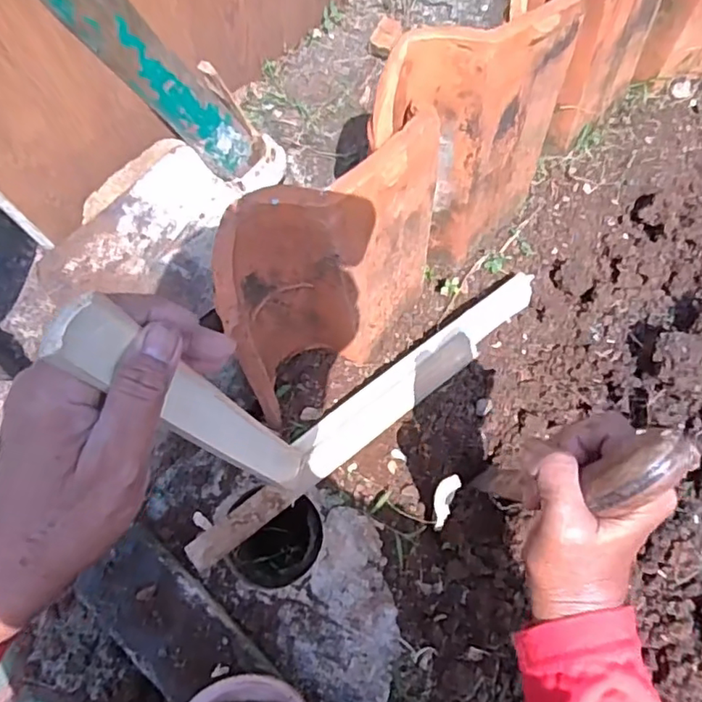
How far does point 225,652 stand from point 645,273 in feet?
1.880

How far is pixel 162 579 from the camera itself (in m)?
0.496

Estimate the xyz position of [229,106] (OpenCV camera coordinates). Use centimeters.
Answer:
(-10.5, -21.1, 50.1)

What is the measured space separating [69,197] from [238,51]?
0.271 meters

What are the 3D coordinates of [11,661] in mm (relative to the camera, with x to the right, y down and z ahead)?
(-307, 280, 523)

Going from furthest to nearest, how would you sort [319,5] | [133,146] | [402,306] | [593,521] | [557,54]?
[319,5] > [133,146] > [402,306] > [557,54] > [593,521]

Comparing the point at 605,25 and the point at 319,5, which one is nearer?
the point at 605,25

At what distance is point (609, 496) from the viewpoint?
0.936 ft

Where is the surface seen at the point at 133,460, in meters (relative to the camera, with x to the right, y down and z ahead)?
(-0.091, 0.046, 0.243)

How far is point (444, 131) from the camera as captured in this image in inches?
19.65

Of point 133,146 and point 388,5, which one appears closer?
point 133,146

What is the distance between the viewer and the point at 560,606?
317mm

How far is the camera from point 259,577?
0.552m

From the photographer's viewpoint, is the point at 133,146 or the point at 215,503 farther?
the point at 133,146

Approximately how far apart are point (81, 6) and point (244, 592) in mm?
463

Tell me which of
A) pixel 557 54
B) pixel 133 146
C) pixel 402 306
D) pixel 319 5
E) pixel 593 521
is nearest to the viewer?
pixel 593 521

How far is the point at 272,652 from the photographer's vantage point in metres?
0.505

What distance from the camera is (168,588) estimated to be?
1.621ft

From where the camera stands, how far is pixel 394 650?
0.510m

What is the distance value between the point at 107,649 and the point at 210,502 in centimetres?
15.3

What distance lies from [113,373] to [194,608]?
1.048 ft

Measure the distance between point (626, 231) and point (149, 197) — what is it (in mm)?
542

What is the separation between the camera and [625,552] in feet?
1.016
